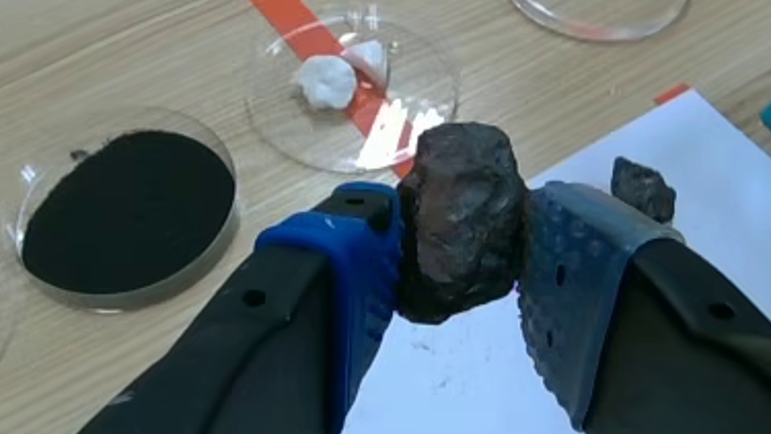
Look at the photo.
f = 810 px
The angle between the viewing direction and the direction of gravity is 34 deg.
